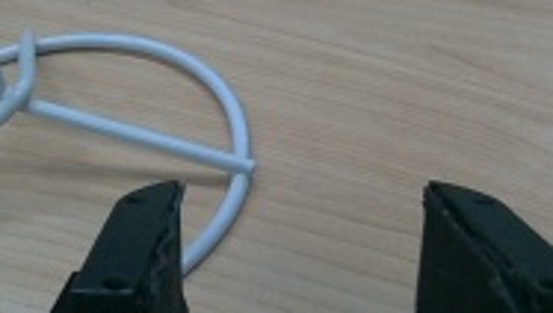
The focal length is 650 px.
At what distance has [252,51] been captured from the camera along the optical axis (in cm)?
26.1

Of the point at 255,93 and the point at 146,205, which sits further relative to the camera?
the point at 255,93

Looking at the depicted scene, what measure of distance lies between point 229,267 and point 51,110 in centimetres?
7.6

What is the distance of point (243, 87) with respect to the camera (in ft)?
0.801

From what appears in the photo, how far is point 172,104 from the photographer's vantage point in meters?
0.236

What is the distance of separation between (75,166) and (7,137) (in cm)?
3.2

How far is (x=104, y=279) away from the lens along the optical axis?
0.238 feet

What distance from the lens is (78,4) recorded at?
0.940 feet

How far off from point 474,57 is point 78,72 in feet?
0.508

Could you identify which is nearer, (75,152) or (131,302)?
(131,302)

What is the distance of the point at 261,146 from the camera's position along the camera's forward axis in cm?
22.1

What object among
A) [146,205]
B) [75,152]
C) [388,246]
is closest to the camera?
[146,205]

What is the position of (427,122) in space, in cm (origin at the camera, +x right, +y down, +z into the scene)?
(5.3, -1.2, 23.0)

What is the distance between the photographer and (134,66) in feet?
0.830

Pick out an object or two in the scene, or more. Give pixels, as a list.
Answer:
- base ring (42, 184)

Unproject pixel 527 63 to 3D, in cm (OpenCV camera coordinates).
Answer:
(9.7, -3.6, 25.5)

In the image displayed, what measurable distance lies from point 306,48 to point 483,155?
83 mm

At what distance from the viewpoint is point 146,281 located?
7.5 centimetres
